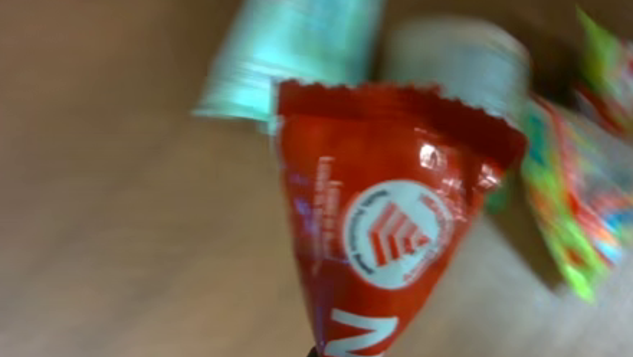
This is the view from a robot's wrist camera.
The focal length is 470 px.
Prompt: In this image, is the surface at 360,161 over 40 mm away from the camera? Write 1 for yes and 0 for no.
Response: 1

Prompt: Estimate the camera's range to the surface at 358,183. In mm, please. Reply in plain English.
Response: The estimated depth of the surface at 358,183 from the camera is 63 mm.

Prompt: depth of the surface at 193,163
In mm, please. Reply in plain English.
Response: From the lens, the surface at 193,163 is about 248 mm away.

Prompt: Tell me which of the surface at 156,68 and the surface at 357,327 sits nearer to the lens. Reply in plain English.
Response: Between the surface at 156,68 and the surface at 357,327, the one that comes first in depth is the surface at 357,327.

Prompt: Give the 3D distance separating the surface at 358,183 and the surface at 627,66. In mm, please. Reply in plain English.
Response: The surface at 358,183 and the surface at 627,66 sit about 286 mm from each other.

